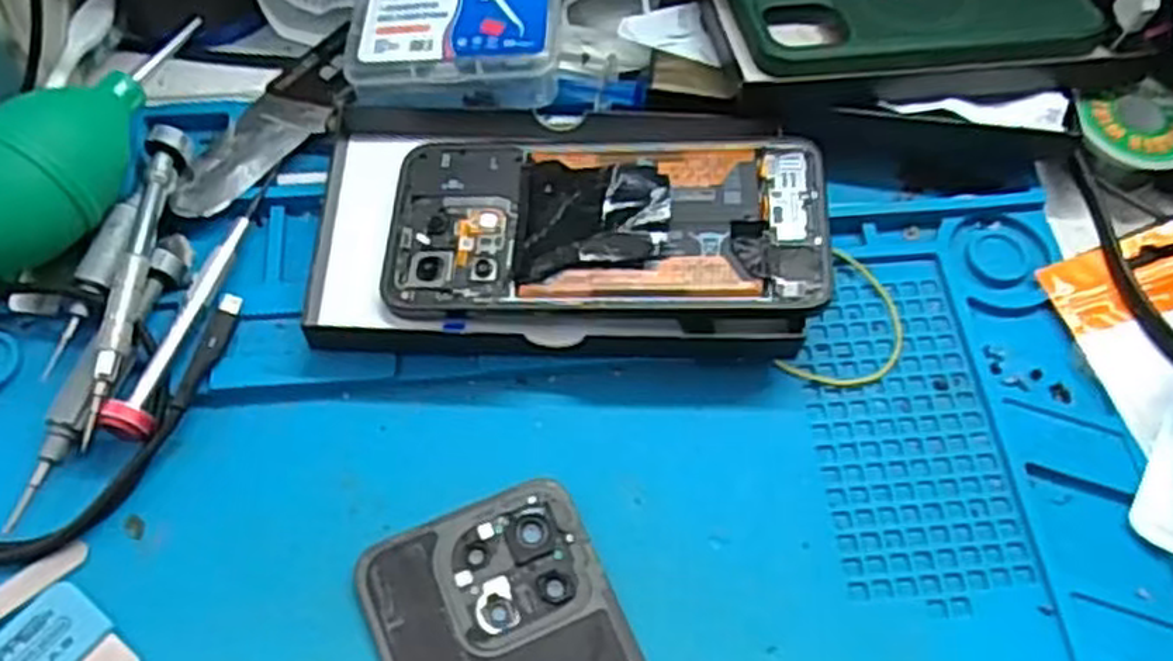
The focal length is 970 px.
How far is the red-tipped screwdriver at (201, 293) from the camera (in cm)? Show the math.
Edge pixels: (274, 177), (99, 425)
Physical size across the line of sight ≈ 11.0 cm
Apparent size = sqrt((274 - 99)^2 + (425 - 177)^2) = 304 px
Distance from the camera = focal length * physical size / apparent size = 970 * 11.0 / 304 = 35.1 cm
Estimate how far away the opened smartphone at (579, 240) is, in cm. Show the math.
Edge pixels: (390, 231), (828, 226)
Physical size across the line of sight ≈ 16.2 cm
Apparent size = sqrt((828 - 390)^2 + (231 - 226)^2) = 438 px
Distance from the camera = focal length * physical size / apparent size = 970 * 16.2 / 438 = 35.9 cm
